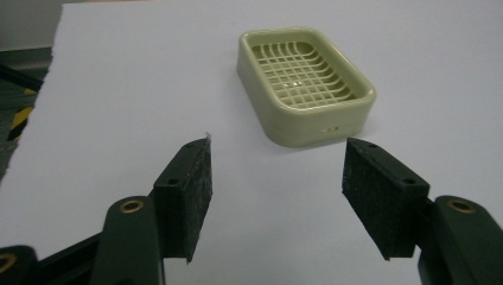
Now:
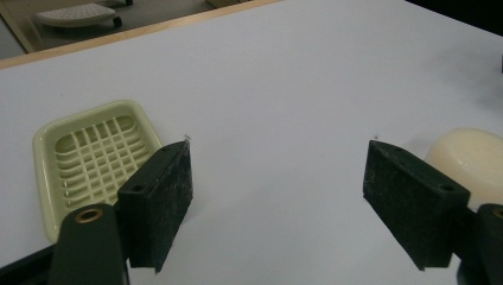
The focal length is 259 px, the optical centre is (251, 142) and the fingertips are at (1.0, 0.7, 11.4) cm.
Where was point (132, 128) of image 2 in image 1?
[310, 54]
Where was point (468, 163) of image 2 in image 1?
out of view
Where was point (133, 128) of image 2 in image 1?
[311, 54]
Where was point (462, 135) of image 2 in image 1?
out of view
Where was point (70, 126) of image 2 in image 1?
[262, 38]
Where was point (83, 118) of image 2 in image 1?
[274, 34]
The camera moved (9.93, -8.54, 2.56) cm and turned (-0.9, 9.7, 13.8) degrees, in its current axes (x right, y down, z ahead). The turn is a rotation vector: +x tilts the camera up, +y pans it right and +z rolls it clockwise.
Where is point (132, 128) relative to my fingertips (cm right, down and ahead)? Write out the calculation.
In image 1: (310, 54)
Lens distortion: small
With the camera's turn undone = (310, 54) rotated by (0.9, -9.7, -13.8) degrees = (243, 45)
Shift in x = 243 − 132 = 111 px
Pixels from centre = 243 − 251 = -8 px
Depth = (focal length × move right − pixels from centre × move ahead) ÷ shift = (259 × 9.93 − (-8) × 2.56) ÷ 111 = (2571.87 − (-20.48)) ÷ 111 = 2592.35 ÷ 111 = 23.4 cm
Right of the camera = (x − centre x) × depth ÷ focal length = (132 − 251) × 23.4 ÷ 259 = -10.8 cm
Down from the camera = (y − centre y) × depth ÷ focal length = (128 − 142) × 23.4 ÷ 259 = -1.3 cm
Offset = (right, down, depth) − fingertips = (-10.8, -1.3, 23.4) − (1.0, 0.7, 11.4) = (-11.8, -2.0, 12.0) cm
Would the fingertips close on that exact spot? no
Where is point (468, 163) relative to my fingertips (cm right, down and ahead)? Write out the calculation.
In image 1: out of view, so can't triangulate
Depth by eye ≈ 19.4 cm
Right of the camera = (x − centre x) × depth ÷ focal length = (468 − 251) × 19.4 ÷ 259 = 16.3 cm
Down from the camera = (y − centre y) × depth ÷ focal length = (163 − 142) × 19.4 ÷ 259 = 1.6 cm
Offset = (right, down, depth) − fingertips = (16.3, 1.6, 19.4) − (1.0, 0.7, 11.4) = (15.3, 0.9, 8.0) cm
Would the fingertips close on that exact spot? no
